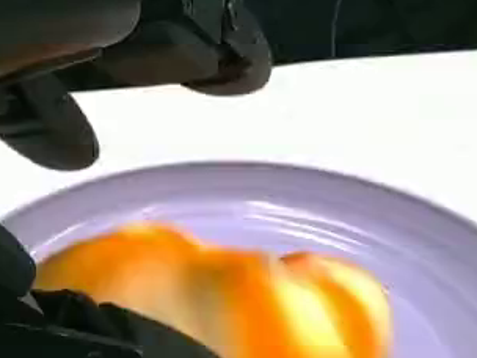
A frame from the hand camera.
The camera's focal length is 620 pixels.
the depth at the bread seen at (297, 349) in meters? A rough figure will do. 0.15 m
Say how far pixel (419, 143) is from the bread seen at (297, 349). Measure in meters. A rough figure will do. 0.24 m
What's the z-distance of pixel (269, 137) from the camera in meters? A rough figure will do. 0.37 m
Please report the distance between the lens and pixel (3, 209). Measure in meters. A rough figure will do. 0.30 m
Is the distance from the camera to pixel (216, 156) smaller than the distance from the camera to pixel (361, 212)? Reply YES or NO. NO
What's the depth of pixel (385, 40) in this frame in meters? A rough figure will do. 0.79 m
At what distance from the camera does pixel (476, 62) appear in meters? A rough figure will do. 0.51 m
Give the 3D distance separating pixel (269, 137) and pixel (3, 209). Measure in meters. A rough figure will do. 0.16 m
